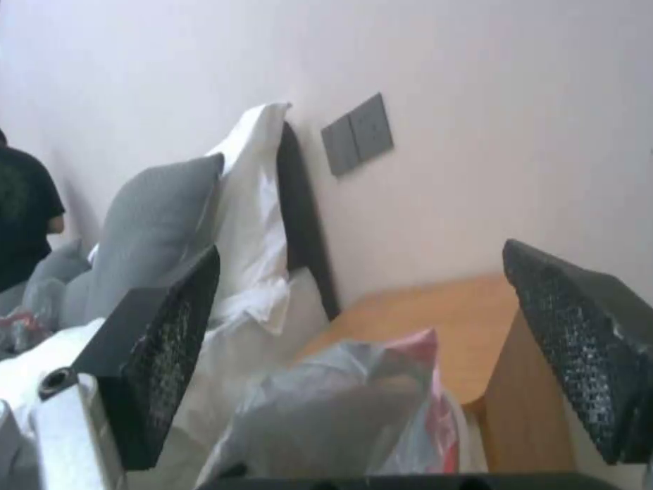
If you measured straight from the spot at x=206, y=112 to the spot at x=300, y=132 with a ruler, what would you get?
I'd say 39.6 centimetres.
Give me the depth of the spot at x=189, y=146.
Close to 119.8 centimetres.
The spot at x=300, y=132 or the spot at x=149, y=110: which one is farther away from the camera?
The spot at x=149, y=110 lies farther out.
